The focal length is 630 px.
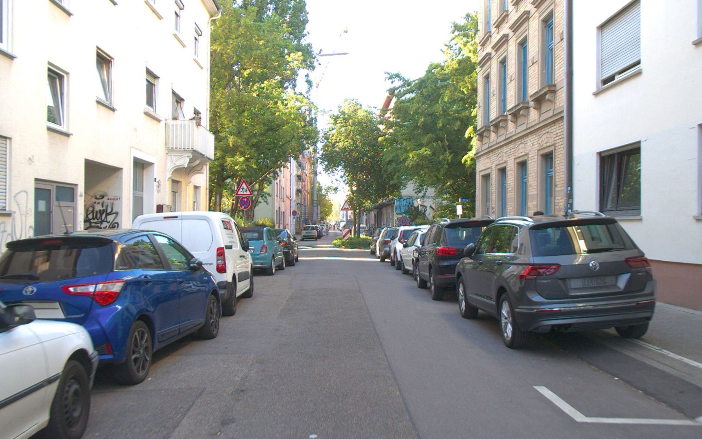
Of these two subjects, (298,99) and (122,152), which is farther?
(298,99)

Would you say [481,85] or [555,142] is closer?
[555,142]

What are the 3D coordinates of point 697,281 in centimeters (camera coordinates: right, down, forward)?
(571, 97, 1028)

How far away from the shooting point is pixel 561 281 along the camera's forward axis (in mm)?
7580

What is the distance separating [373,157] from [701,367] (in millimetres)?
36906

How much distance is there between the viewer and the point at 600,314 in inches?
278

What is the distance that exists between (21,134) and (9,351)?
31.6ft

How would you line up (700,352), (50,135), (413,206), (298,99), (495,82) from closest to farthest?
(700,352) → (50,135) → (495,82) → (298,99) → (413,206)

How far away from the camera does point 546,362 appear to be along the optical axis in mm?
7510

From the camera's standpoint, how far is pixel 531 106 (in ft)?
62.1

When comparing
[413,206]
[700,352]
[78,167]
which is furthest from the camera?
[413,206]

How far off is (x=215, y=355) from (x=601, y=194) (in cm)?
979

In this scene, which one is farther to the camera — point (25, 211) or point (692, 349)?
point (25, 211)

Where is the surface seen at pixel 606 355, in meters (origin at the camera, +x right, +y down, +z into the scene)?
(2.82, 1.43, 6.90)

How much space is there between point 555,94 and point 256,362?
1264 centimetres

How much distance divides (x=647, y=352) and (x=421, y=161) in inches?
869

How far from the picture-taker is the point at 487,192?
2528cm

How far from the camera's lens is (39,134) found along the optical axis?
12638 mm

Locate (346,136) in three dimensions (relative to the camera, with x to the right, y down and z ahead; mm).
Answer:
(-317, -5365, 42695)

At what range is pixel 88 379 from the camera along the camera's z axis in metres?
4.75

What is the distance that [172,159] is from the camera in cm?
2246

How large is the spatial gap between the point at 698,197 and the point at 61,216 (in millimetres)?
12621

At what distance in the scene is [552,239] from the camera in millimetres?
7687
